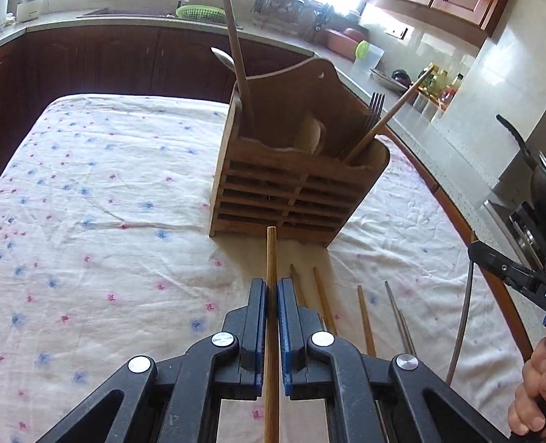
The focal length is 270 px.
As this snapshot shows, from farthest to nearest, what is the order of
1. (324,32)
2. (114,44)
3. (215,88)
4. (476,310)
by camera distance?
(324,32), (215,88), (114,44), (476,310)

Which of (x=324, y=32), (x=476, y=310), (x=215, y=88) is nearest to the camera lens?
(x=476, y=310)

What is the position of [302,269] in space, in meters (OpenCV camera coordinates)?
(0.031, 0.051, 0.281)

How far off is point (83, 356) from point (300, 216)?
0.238 meters

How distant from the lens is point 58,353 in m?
0.141

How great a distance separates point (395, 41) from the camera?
49.54 inches

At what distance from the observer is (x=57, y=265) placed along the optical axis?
186 millimetres

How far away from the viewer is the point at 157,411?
5.5 centimetres

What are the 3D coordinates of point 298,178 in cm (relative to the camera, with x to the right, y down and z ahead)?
(2.2, -3.8, 23.3)

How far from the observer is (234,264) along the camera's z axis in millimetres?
259

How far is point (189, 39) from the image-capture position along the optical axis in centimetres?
92.7

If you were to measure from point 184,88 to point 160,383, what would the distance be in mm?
1294

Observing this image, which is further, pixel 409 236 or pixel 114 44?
pixel 114 44

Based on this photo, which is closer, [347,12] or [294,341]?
[294,341]

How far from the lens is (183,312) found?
20.9cm

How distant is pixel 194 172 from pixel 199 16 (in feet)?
3.551

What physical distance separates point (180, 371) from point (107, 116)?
43.0 centimetres

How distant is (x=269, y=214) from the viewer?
0.262m

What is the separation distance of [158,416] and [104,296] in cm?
17.5

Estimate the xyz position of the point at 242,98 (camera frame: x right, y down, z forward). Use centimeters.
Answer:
(-2.3, -9.3, 18.9)

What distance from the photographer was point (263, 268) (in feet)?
0.876

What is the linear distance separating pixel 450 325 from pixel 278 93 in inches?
14.04
